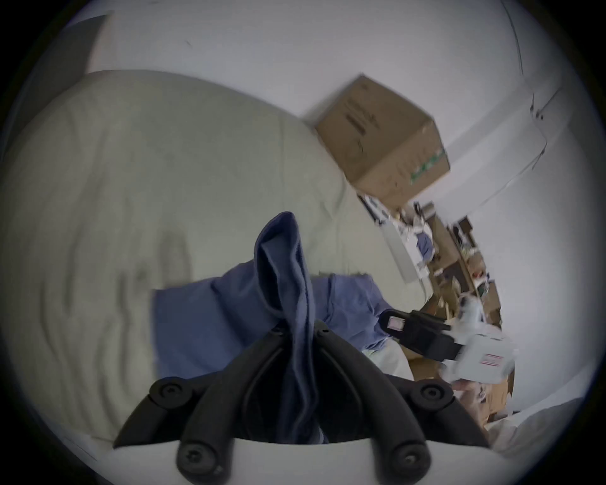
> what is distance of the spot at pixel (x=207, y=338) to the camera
0.170 m
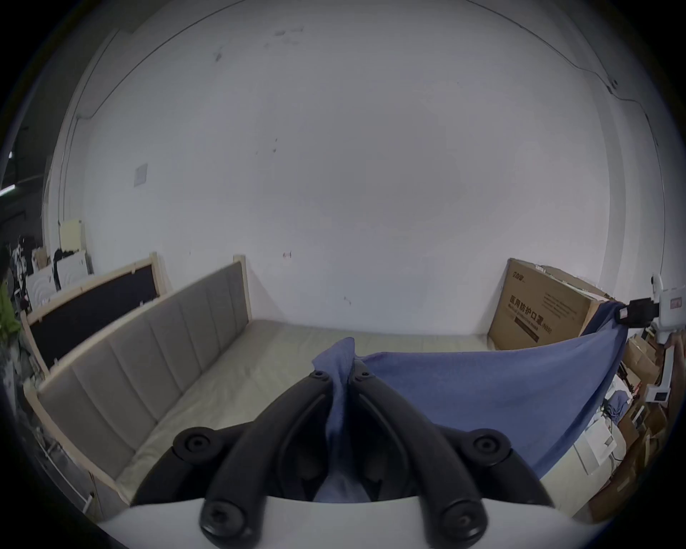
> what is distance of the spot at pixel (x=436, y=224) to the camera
0.920 m
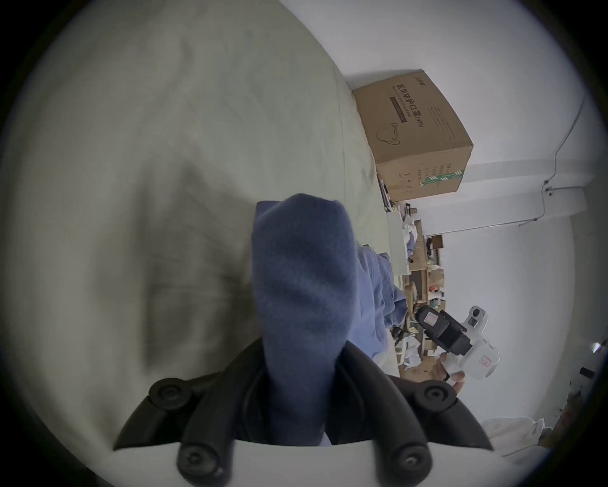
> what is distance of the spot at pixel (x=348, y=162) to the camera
0.336 m
